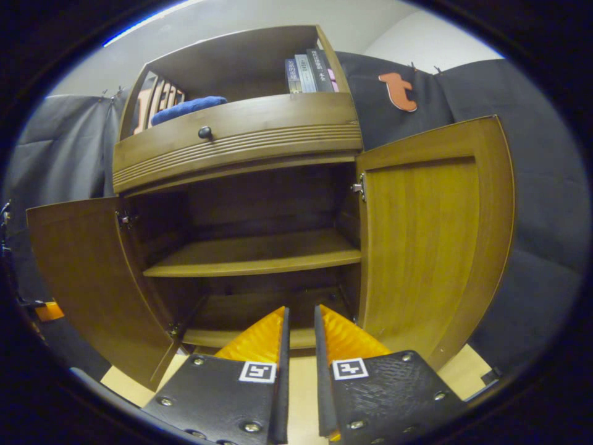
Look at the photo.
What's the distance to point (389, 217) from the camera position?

Approx. 10.8 inches.

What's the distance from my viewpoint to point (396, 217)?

Approx. 10.0 inches.

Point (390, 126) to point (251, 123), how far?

Approx. 26.4 inches.

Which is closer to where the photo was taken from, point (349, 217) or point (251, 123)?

Point (251, 123).

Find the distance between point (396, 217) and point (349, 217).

Approx. 9.6 inches.

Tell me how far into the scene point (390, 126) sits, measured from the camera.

Approx. 27.2 inches.

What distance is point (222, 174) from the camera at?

Approx. 13.4 inches.

